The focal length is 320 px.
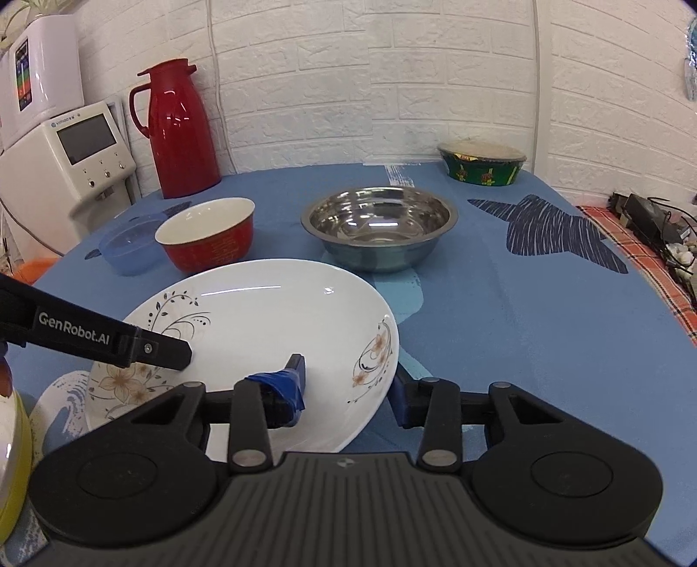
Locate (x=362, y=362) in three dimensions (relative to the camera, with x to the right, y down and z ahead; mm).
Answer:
(7, 34, 141)

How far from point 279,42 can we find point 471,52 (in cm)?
37.9

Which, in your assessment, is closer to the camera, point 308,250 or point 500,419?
point 500,419

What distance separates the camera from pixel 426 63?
0.507 metres

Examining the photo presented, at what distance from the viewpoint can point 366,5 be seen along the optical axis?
44.9 cm

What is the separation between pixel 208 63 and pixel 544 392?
2.559 ft

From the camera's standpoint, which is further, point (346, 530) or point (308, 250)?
point (308, 250)

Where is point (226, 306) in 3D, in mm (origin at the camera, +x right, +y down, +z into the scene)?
(-76, 14, 195)

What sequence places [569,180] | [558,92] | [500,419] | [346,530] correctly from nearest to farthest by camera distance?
[346,530]
[500,419]
[558,92]
[569,180]

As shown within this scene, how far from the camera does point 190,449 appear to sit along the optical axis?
2.15 inches

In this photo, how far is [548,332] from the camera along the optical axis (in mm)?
210

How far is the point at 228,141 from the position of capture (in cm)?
64.0

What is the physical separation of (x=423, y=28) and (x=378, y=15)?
0.291ft

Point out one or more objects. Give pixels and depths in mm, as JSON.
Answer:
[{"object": "screen", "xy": [86, 137], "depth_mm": 507}, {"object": "blue tablecloth", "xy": [523, 327], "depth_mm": 217}]

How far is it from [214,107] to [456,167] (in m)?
0.518

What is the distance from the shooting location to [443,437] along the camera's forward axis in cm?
6.4

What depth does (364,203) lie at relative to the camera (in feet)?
1.119

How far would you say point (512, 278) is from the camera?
0.884 ft
